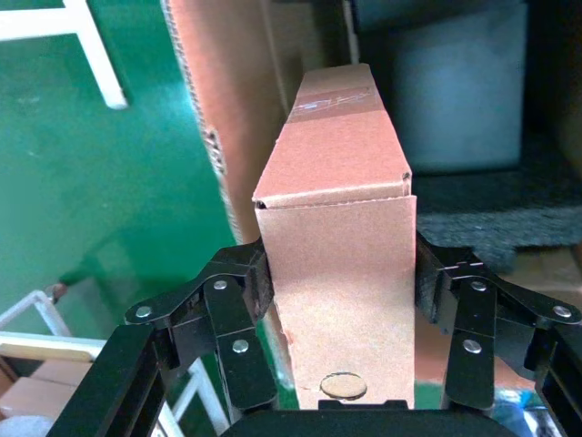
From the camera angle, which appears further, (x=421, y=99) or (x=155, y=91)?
(x=155, y=91)

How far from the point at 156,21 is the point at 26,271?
133.8 centimetres

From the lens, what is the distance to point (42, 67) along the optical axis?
113.3 cm

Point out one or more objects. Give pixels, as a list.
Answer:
- small box (336, 210)

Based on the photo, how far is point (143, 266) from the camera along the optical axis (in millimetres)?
1514

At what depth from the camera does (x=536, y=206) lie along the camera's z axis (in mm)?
371

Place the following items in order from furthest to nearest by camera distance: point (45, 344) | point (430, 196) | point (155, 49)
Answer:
point (45, 344) → point (155, 49) → point (430, 196)

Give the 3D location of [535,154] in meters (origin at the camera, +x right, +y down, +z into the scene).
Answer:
(0.291, -0.077, 0.456)

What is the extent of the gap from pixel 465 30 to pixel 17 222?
171.6 cm

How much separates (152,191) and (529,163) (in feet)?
3.65

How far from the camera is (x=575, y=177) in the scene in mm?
395

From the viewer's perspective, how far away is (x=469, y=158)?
1.488 ft

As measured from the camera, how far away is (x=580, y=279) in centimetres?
39.6

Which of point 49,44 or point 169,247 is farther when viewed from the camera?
point 169,247

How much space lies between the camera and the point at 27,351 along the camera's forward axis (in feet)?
4.44

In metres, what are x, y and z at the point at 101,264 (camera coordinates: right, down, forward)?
(-0.742, 0.181, 1.581)

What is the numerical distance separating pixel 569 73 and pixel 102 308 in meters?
1.84

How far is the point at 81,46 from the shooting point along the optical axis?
1.07 metres
